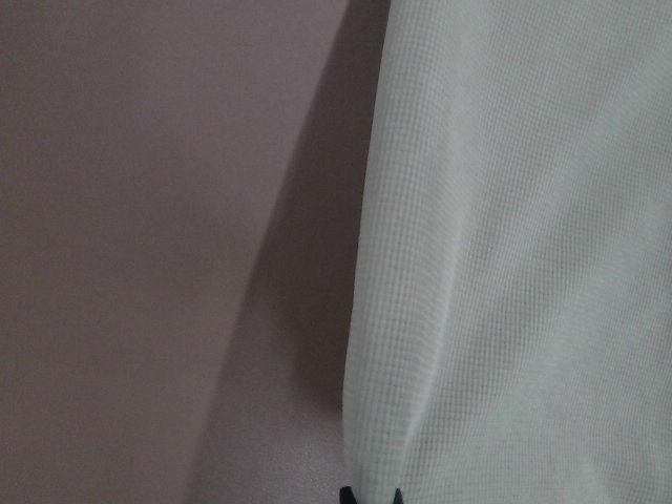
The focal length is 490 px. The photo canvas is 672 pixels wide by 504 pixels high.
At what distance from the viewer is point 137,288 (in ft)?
0.639

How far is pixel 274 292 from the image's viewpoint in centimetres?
20.5

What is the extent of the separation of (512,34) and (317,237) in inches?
4.95

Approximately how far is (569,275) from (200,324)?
16.3cm

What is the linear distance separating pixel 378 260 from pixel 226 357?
81mm

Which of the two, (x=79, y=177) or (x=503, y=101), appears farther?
(x=503, y=101)

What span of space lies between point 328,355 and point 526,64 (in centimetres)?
15.6

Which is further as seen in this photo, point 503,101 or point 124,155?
point 503,101

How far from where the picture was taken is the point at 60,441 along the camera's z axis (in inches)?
7.48

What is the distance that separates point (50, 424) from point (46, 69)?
0.137 m

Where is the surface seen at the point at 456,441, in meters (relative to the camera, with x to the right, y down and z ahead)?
(0.047, 0.074, 0.193)

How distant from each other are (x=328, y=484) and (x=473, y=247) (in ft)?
0.390

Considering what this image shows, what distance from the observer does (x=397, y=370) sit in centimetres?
15.7

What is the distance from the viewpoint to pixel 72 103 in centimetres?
18.9

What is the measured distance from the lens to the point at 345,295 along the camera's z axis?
0.211 m

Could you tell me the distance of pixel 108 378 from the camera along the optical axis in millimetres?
193

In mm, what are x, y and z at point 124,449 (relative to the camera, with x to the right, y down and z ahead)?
(-85, 78, 194)

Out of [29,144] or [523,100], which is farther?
[523,100]

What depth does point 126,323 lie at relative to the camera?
0.637 feet

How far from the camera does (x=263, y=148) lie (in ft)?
0.667

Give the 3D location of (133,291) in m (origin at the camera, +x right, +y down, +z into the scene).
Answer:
(-0.081, 0.015, 0.194)
